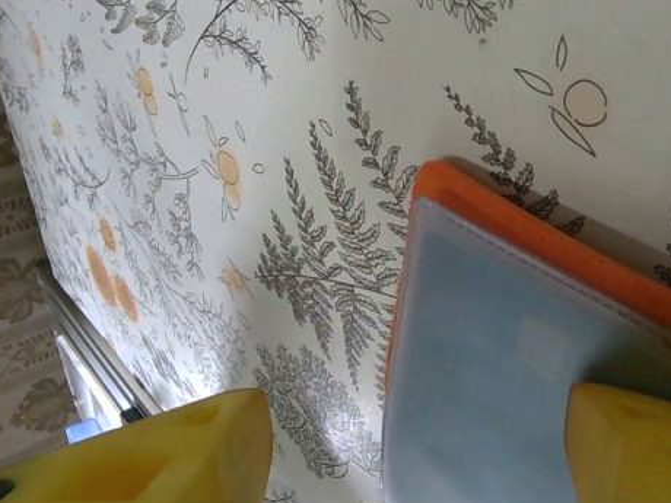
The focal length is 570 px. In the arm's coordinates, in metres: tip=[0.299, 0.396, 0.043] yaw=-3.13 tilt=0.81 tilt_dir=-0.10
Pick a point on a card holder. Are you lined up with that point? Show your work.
Card holder: pixel (525, 343)
Spot straight below the gripper: (493, 361)
Error right in the picture ≈ 0.006 m
Error up in the picture ≈ 0.007 m
Picture right, in the arm's axes = (cos(yaw), sin(yaw)) = (cos(-3.13), sin(-3.13)) = (-1.000, -0.012)
Picture up, in the arm's axes = (-sin(yaw), cos(yaw)) = (0.012, -1.000)
Move = error right × picture right + error up × picture up = 0.006 × (-1.000, -0.012) + 0.007 × (0.012, -1.000) = (-0.006, -0.007) m
Goal = tip + move = (0.299, 0.396) + (-0.006, -0.007) = (0.293, 0.389) m
Distance to move = √((-0.006)² + (-0.007)²) = 0.009 m
Lined up (within 0.02 m)? 0.009 < 0.02, so yes
